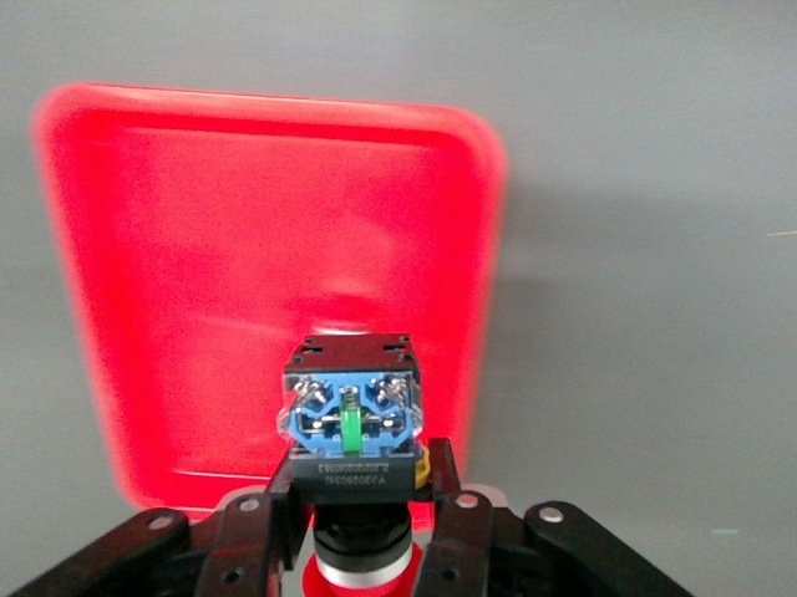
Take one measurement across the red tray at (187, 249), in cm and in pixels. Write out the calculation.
Physical span ≈ 29.9 cm
Edge pixels: (70, 295), (485, 322)
Span in pixels = √((485 - 70)² + (322 - 295)²) = 416 px
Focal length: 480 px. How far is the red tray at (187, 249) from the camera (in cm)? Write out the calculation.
Depth = focal length × physical span / span in pixels = 480 × 29.9 / 416 = 34.5 cm
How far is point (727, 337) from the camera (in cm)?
35.8
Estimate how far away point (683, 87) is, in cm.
28.9
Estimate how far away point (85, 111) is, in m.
0.283
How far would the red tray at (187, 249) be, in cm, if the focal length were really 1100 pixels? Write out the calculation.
Depth = focal length × physical span / span in pixels = 1100 × 29.9 / 416 = 79.1 cm
